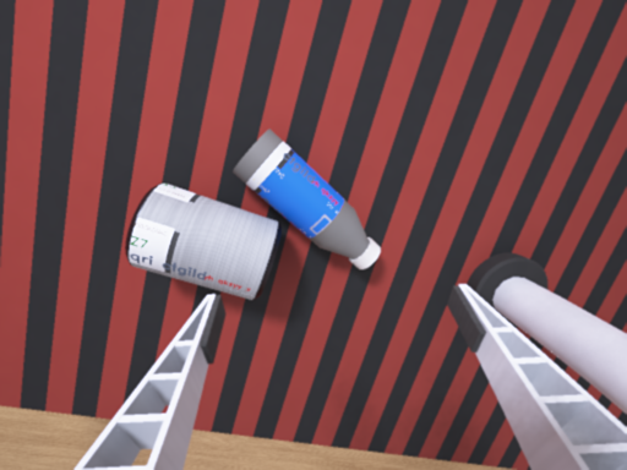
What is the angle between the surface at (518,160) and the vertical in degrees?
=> 90
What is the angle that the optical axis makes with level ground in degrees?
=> 73
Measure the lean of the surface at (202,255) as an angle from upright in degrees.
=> 87
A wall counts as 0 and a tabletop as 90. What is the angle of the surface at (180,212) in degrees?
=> 45
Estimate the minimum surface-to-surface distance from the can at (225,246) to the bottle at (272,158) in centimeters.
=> 0.7
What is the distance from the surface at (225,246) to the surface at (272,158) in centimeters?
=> 7.9
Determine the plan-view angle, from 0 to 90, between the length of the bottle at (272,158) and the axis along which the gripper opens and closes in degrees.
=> 45
